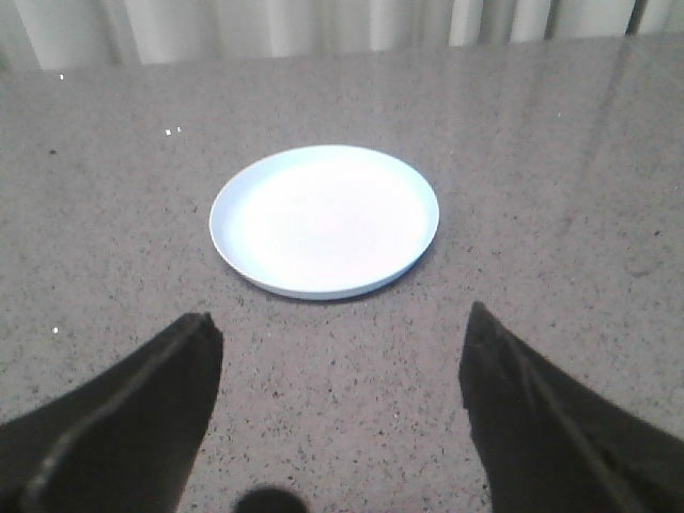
Operator: what depth is the surface at [624, 89] at
Robot: 593 mm
Operator: Between the plate at [324, 219] and the surface at [627, 125], how far is it?
Robot: 331 mm
Operator: How far from the camera would you say the plate at [324, 219] is?
Robot: 444 mm
Operator: For this image, determine the depth of the surface at [503, 323].
Robot: 356 mm
Operator: The surface at [122, 40] and the surface at [282, 330]: distance?
Robot: 519 mm
Operator: Is the gap between the camera and the surface at [627, 125] smaller than 300 mm? Reply YES or NO.
Robot: NO
Operator: Along the viewing direction, how far away is the surface at [282, 330]?
Robot: 360 mm
